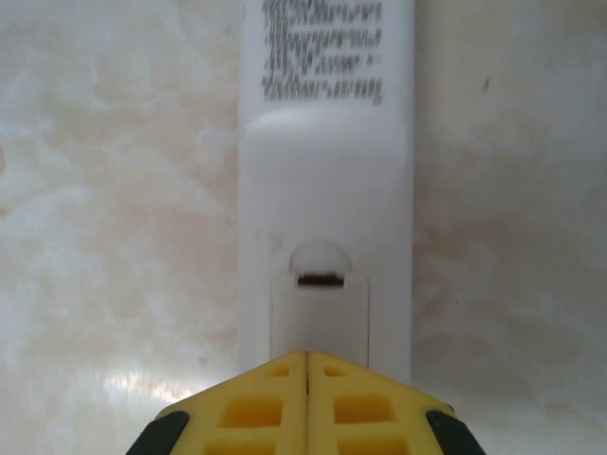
the remote at (327, 181) depth value = 0.097 m
farther one between the point at (8, 270) and the point at (375, 87) = the point at (8, 270)
the point at (453, 397) z-depth = 0.113 m
estimated depth of the point at (459, 97) = 0.111 m
the point at (437, 96) camera depth = 0.112 m
farther object (the point at (460, 349) | the point at (306, 380)) = the point at (460, 349)
